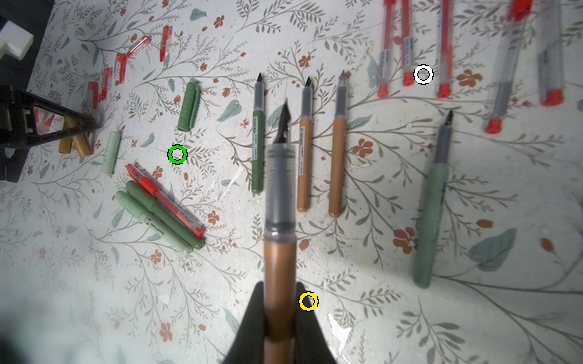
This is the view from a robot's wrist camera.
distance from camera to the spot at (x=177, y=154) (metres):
0.254
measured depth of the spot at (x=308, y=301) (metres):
0.080
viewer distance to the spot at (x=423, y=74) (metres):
0.170
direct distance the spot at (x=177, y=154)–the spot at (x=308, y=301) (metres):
0.235
